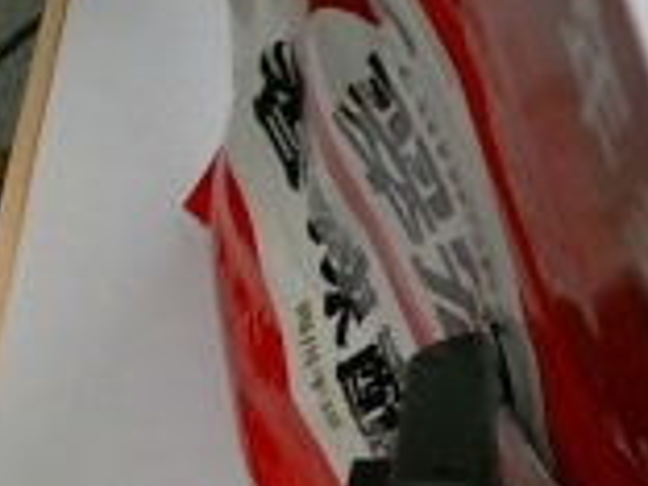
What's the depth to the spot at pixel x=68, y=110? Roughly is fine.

Roughly 292 millimetres.

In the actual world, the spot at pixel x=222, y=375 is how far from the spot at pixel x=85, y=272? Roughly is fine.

About 50 millimetres apart.

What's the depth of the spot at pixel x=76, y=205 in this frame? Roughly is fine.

Close to 279 millimetres.

